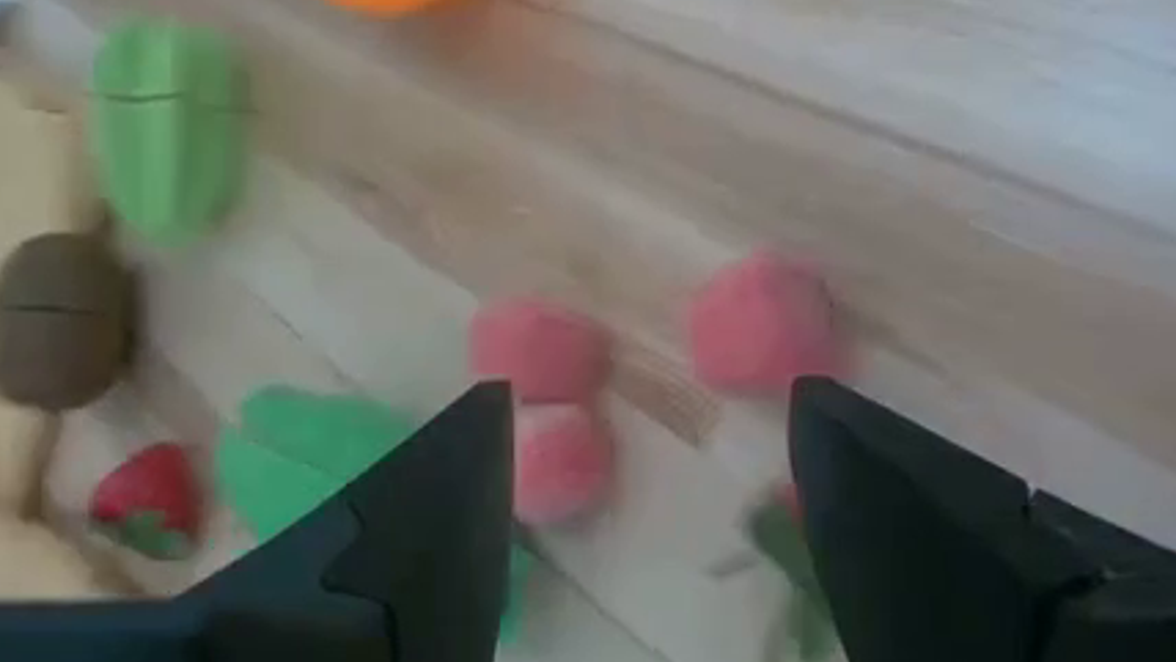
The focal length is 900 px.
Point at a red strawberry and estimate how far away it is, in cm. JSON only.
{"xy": [147, 504], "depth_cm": 28.8}
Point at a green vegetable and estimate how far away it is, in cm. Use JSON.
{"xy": [166, 78], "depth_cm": 29.5}
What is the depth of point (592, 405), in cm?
21.3
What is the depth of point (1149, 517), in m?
0.147
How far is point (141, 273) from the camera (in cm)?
34.8
